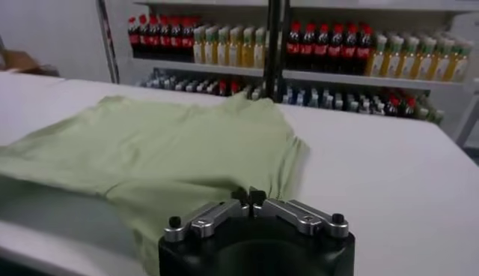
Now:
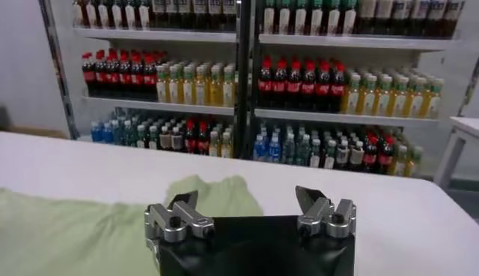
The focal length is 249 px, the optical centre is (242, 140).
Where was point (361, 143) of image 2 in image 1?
[382, 105]
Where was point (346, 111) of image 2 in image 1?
[370, 73]
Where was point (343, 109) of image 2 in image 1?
[367, 71]
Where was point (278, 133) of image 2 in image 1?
[303, 95]
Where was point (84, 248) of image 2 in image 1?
[168, 147]
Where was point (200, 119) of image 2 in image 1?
[231, 80]
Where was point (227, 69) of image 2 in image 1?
[258, 32]
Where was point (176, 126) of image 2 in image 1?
[209, 86]
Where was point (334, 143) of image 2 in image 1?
[356, 105]
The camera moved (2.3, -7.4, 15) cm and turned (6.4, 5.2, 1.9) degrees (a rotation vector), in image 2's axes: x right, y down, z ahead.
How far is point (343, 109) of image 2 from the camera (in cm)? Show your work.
In image 1: (367, 71)
Lens distortion: small
Without the rotation = (367, 71) rotated by (-6.4, -5.2, -1.9) degrees = (336, 99)
Disparity in y = 99 - 109 = -10 px
Pixels from centre = 99 - 140 = -41 px
Depth = (focal length · move down - pixels from centre · move ahead) / disparity = (249 · (-7.4) - (-41) · 15) / (-10) = (-1842.6 - (-615)) / (-10) = -1227.6 / (-10) = 122.8 cm
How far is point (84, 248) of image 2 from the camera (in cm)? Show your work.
In image 1: (168, 147)
Lens distortion: small
Without the rotation = (168, 147) rotated by (-6.4, -5.2, -1.9) degrees = (142, 179)
Disparity in y = 179 - 248 = -69 px
Pixels from centre = 179 - 140 = 39 px
Depth = (focal length · move down - pixels from centre · move ahead) / disparity = (249 · (-7.4) - 39 · 15) / (-69) = (-1842.6 - 585) / (-69) = -2427.6 / (-69) = 35.2 cm
